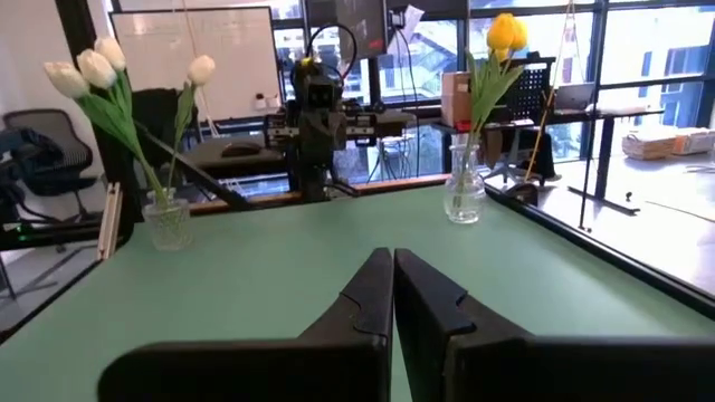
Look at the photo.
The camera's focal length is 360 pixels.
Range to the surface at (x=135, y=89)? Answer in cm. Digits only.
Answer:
288.8
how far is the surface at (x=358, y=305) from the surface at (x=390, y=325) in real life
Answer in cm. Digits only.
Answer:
0.8
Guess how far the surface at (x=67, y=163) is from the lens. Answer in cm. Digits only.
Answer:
306.1
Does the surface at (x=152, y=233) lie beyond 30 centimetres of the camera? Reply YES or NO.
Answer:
YES.
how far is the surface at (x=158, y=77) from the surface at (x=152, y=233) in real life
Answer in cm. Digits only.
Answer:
281.5
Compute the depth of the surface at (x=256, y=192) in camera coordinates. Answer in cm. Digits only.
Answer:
87.2
